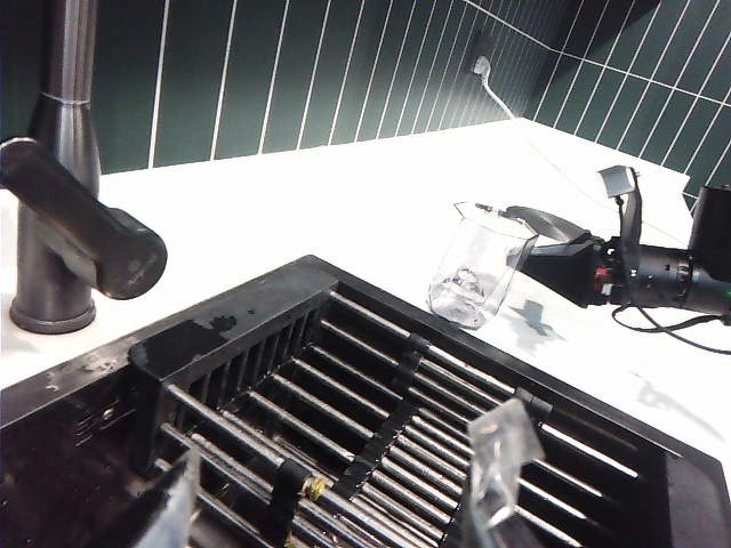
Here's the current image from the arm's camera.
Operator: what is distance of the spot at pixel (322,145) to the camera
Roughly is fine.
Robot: Around 71 cm.
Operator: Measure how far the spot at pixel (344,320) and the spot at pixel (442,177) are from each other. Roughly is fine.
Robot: Around 58 cm.
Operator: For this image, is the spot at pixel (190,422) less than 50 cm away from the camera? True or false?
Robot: True.
